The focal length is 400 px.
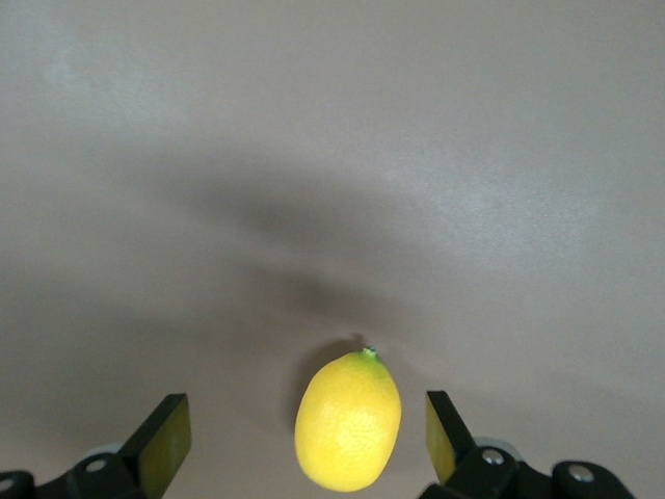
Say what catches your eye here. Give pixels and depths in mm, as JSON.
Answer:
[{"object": "yellow lemon", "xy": [348, 438], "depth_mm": 209}]

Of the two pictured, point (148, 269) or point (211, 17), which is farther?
point (148, 269)

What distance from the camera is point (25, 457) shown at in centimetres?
31.0

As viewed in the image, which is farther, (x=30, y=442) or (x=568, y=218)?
(x=30, y=442)

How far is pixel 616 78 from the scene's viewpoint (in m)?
0.235

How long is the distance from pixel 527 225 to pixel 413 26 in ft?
0.465

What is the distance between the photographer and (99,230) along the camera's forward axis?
0.284 meters

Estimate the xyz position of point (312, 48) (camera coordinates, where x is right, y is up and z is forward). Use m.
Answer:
(-0.015, 0.129, 0.254)

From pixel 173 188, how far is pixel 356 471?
0.210 m

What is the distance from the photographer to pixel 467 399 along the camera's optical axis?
267 millimetres

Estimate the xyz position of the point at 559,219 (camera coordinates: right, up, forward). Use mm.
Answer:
(139, 19, 248)

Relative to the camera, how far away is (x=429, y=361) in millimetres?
267

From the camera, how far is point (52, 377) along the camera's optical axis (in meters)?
0.301

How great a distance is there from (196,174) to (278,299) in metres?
0.102

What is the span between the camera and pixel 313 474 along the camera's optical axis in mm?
221

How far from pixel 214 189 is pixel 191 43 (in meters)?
0.096

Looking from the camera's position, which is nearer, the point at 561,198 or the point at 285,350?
the point at 561,198

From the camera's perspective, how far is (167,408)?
0.442ft
